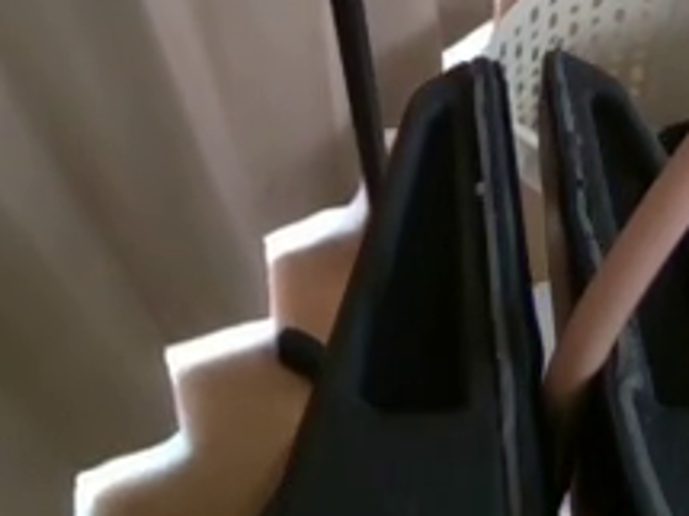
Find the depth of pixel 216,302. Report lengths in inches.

48.2 in.

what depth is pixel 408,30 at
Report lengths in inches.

Maybe 48.0 in.

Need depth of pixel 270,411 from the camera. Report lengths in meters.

Roughly 1.305 m.

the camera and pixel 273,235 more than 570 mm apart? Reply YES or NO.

YES

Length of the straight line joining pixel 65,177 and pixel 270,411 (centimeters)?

Looks like 49.9 cm.

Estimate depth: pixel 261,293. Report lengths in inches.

About 51.0 in from the camera.

